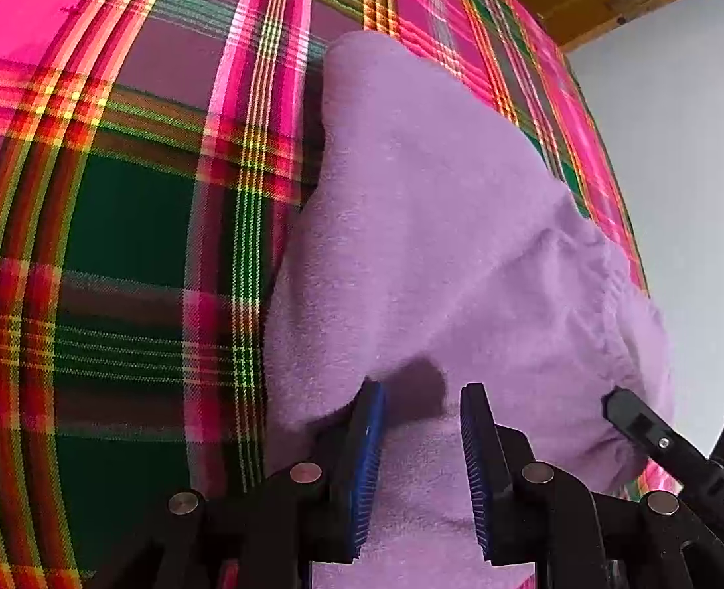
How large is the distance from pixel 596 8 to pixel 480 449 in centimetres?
119.0

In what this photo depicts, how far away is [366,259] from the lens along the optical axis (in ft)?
0.378

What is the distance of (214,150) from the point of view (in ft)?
0.401

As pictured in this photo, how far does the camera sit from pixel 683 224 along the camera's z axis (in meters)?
0.811

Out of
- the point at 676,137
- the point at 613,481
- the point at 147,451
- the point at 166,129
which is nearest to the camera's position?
the point at 147,451

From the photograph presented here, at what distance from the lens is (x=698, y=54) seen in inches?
28.21

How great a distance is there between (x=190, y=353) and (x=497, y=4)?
20.00 inches

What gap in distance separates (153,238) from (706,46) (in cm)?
137.3

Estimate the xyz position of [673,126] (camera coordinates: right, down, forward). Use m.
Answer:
(0.845, -0.474, 0.816)

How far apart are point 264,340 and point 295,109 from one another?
0.091 m

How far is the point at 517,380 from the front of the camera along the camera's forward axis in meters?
0.151

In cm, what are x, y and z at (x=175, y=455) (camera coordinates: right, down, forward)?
(-4.9, 4.0, 9.2)

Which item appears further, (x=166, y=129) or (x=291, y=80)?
(x=291, y=80)

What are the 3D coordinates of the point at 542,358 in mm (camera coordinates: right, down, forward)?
(75, 28, 158)

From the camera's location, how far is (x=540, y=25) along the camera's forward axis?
0.517 m

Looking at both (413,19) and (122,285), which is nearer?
(122,285)

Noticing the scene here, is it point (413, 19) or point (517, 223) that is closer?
point (517, 223)

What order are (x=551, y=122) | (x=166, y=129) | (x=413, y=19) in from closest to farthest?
(x=166, y=129), (x=413, y=19), (x=551, y=122)

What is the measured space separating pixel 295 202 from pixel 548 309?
0.112 metres

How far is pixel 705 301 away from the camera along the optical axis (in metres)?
0.761

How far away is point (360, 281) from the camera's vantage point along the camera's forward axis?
11.3cm

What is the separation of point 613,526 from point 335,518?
0.174ft

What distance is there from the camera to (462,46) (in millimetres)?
268
